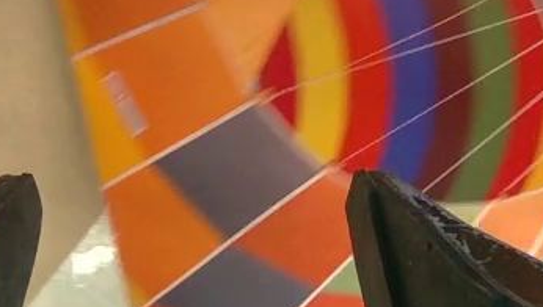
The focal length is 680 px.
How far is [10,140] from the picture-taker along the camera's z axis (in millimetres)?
280

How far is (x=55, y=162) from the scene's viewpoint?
0.968ft

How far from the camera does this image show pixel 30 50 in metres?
0.270

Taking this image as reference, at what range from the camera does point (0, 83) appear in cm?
26.9

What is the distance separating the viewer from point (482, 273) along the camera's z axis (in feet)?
0.301
